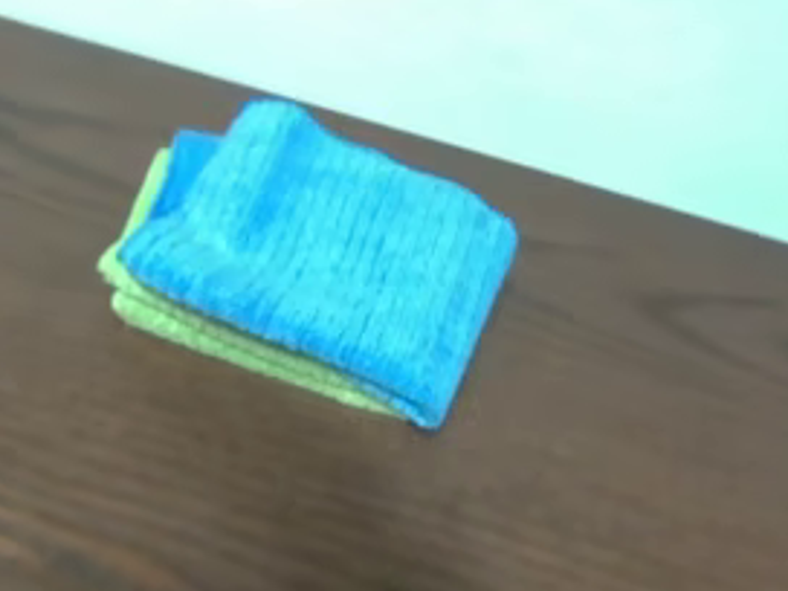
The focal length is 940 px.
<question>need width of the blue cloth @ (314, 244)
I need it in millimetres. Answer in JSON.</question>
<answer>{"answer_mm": 163}</answer>
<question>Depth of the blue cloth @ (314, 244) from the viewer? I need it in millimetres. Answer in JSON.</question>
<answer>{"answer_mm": 425}</answer>
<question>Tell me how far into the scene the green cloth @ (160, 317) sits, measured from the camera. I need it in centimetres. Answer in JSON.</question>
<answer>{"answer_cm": 42.7}</answer>
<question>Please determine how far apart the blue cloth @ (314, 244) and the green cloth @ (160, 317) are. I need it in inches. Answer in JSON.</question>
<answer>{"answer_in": 3.0}</answer>
